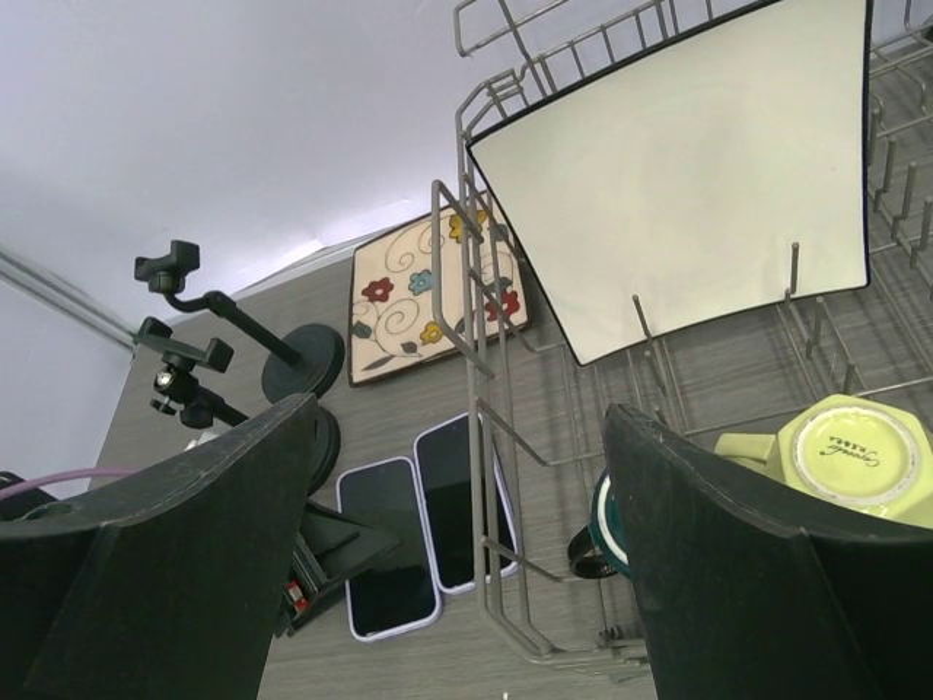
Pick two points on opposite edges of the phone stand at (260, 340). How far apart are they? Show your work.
Physical span ~ 22.7 cm
Endpoints: (135, 262), (331, 384)
Span in the image = sqrt((331 - 135)**2 + (384 - 262)**2) = 231 px
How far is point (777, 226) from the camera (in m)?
0.374
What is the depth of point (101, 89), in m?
0.601
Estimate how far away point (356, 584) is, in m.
0.493
